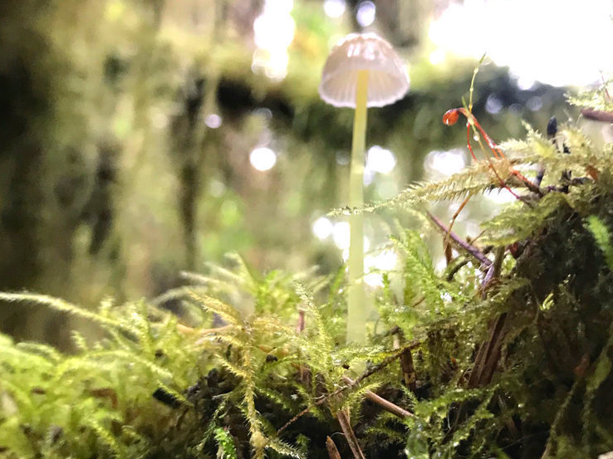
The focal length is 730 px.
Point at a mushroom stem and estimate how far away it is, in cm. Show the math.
Location: (358, 218)
Edges: (354, 341), (360, 71)
Size in pixels = sqrt((360 - 354)^2 + (341 - 71)^2) = 270 px
Actual size ≈ 2.5 cm
Depth = focal length * actual size / size in pixels = 730 * 2.5 / 270 = 6.8 cm
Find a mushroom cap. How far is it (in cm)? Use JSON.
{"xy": [363, 61], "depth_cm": 8.0}
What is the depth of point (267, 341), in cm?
5.8
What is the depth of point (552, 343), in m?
0.045
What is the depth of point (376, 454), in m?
0.049
